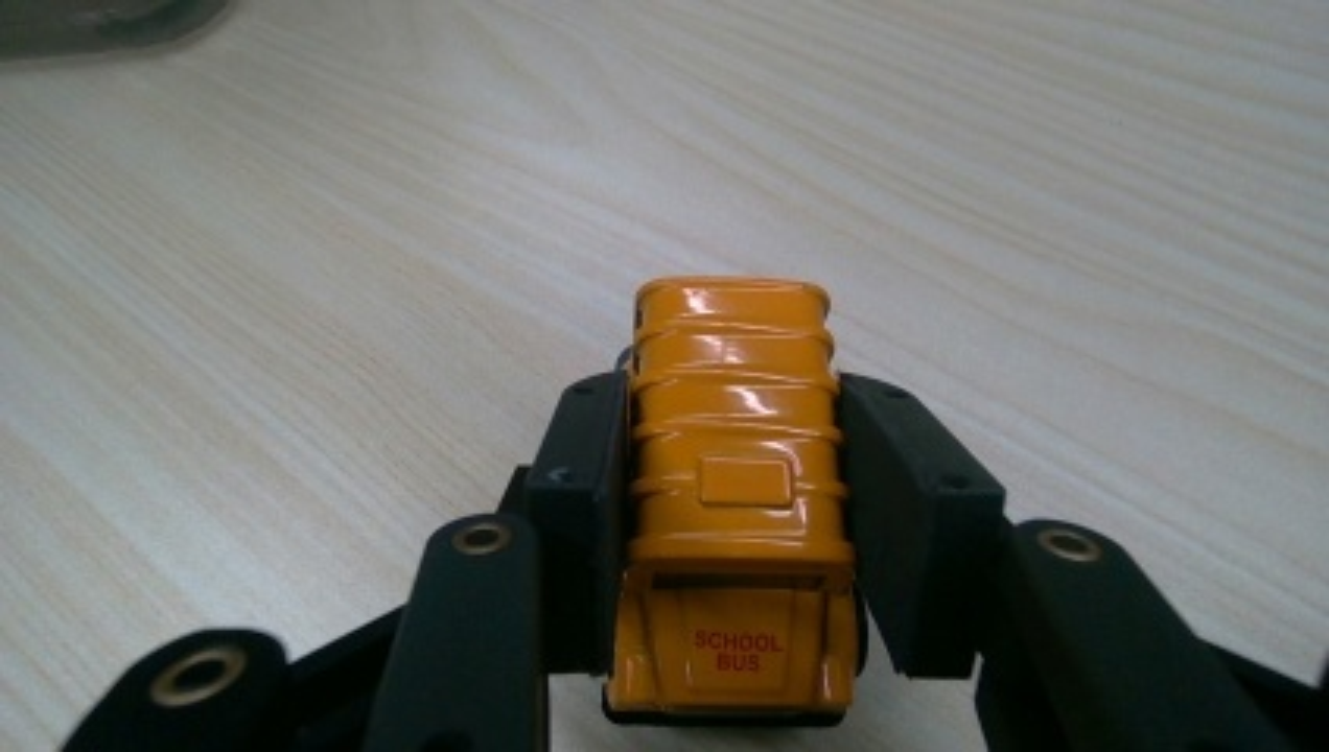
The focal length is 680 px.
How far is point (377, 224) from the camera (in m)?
0.164
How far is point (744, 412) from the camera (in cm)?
8.8
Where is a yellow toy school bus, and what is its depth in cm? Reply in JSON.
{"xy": [735, 631], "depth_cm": 8.2}
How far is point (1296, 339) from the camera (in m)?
0.142
